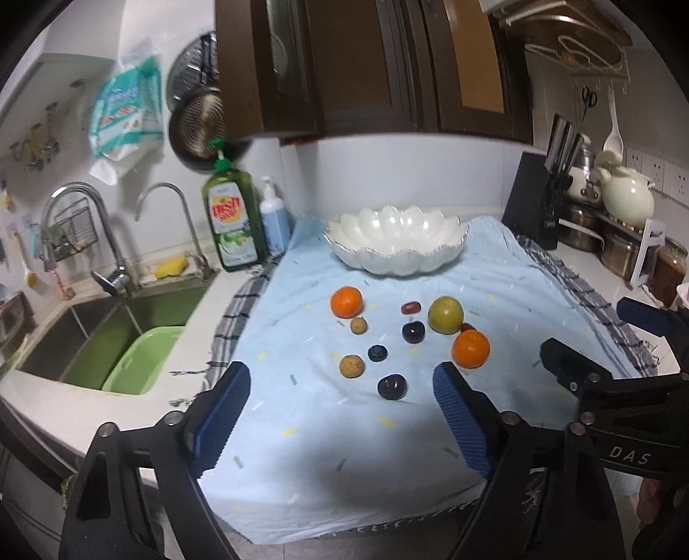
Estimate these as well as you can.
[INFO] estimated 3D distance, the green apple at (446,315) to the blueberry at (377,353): 3.9in
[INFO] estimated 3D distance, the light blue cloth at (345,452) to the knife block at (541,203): 24.1in
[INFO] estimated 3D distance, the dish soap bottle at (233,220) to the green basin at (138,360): 18.2in
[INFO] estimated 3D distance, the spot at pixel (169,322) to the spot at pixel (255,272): 12.9in
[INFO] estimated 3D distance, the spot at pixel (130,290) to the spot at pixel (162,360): 8.6in
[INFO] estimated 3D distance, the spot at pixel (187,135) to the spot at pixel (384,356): 23.8in
